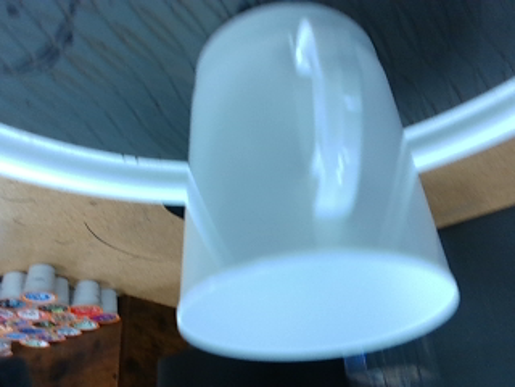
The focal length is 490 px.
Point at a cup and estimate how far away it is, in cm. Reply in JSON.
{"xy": [316, 258], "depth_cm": 10.2}
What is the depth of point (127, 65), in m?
0.164
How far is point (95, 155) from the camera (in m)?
0.200
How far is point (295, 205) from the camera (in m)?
0.109
